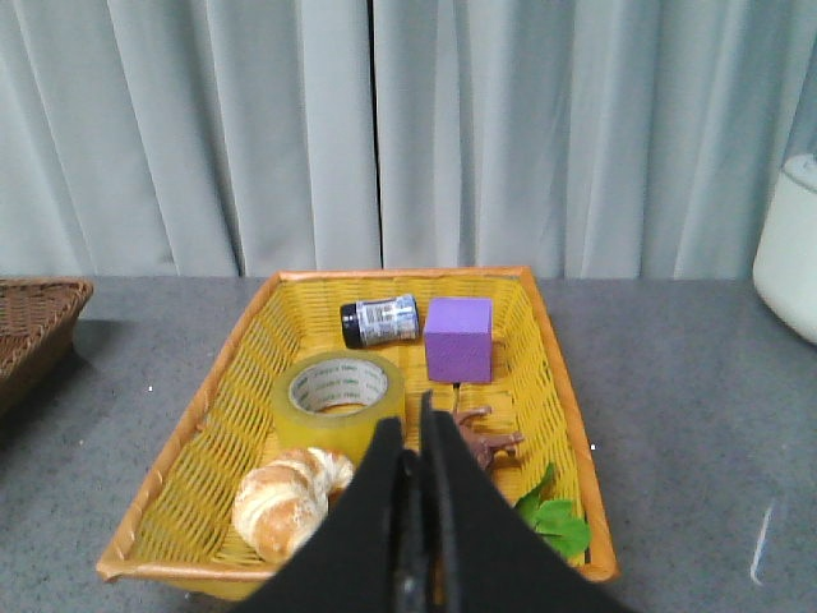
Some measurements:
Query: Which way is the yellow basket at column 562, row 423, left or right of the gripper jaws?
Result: Going by the photo, right.
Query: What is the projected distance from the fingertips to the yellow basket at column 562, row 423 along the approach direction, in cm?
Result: About 30.4cm, forward only.
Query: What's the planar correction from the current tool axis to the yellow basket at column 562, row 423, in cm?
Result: Shift 11.1cm to the right and 18.3cm down.
